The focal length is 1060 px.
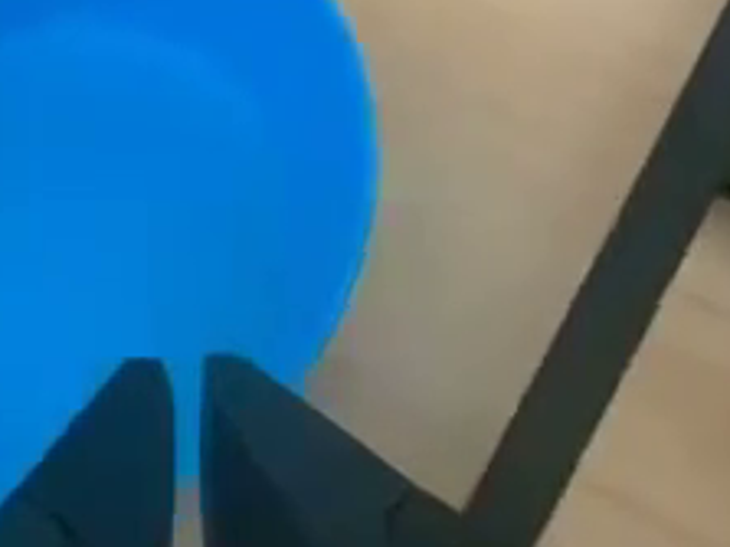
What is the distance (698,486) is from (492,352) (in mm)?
170

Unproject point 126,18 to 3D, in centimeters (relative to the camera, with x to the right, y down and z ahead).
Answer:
(-4.6, -5.0, 20.2)

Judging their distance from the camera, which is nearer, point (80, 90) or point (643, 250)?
point (643, 250)

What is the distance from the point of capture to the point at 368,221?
0.17 m

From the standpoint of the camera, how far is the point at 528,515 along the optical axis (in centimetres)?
17.3

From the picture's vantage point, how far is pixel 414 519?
2.94 inches

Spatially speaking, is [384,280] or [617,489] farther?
[617,489]

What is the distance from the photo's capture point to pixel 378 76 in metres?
0.21

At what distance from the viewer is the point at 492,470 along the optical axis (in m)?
0.17

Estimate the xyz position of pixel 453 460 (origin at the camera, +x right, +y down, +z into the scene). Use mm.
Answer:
(14, 32, 198)

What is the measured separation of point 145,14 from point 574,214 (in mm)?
88

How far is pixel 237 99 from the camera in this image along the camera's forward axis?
0.657 feet

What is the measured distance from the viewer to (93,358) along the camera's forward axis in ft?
0.63

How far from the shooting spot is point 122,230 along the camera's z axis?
199 millimetres

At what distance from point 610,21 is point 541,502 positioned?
0.10 metres

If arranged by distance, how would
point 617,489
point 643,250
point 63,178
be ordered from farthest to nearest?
point 617,489 → point 63,178 → point 643,250

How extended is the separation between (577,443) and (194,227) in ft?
0.24

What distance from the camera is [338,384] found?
20.0cm

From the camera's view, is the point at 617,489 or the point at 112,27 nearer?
the point at 112,27

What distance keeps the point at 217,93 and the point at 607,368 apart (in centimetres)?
8.3

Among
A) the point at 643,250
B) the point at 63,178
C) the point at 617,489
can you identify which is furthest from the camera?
the point at 617,489

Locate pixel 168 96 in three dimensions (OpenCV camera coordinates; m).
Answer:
(-0.038, -0.034, 0.203)

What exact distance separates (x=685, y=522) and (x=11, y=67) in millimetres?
242
